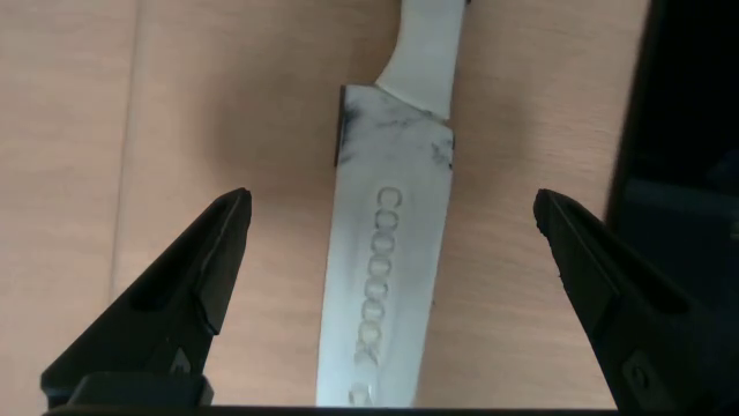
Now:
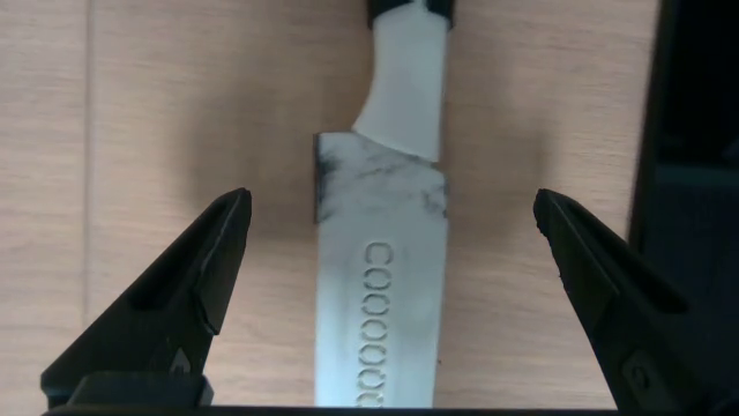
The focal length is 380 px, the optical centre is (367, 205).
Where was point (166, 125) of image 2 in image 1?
[207, 67]
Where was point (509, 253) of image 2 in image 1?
[502, 210]
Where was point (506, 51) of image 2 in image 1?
[512, 30]
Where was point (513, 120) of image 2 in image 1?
[514, 92]
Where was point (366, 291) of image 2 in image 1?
[375, 230]
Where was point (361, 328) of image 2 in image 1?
[369, 263]
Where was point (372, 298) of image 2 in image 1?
[380, 237]
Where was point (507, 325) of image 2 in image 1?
[495, 275]
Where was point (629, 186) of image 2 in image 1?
[611, 159]
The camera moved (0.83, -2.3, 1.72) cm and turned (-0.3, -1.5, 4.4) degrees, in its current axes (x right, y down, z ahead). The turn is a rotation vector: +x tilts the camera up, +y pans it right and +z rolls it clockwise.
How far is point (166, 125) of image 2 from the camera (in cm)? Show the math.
In image 1: (207, 67)
Lens distortion: small
Corrected for the turn = (207, 67) rotated by (0.3, 1.5, -4.4) degrees = (208, 78)
Disparity in y = 78 - 125 = -47 px
Pixels from centre = 78 - 205 = -127 px
Depth = (focal length × move down - pixels from centre × move ahead) / disparity = (380 × (-2.3) - (-127) × 1.72) / (-47) = (-874 - (-218.44)) / (-47) = -655.56 / (-47) = 13.9 cm
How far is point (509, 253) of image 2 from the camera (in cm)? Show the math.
In image 1: (502, 210)
Lens distortion: small
Corrected for the turn = (502, 210) rotated by (0.3, 1.5, -4.4) degrees = (513, 197)
Disparity in y = 197 - 253 = -56 px
Pixels from centre = 197 - 205 = -8 px
Depth = (focal length × move down - pixels from centre × move ahead) / disparity = (380 × (-2.3) - (-8) × 1.72) / (-56) = (-874 - (-13.76)) / (-56) = -860.24 / (-56) = 15.4 cm
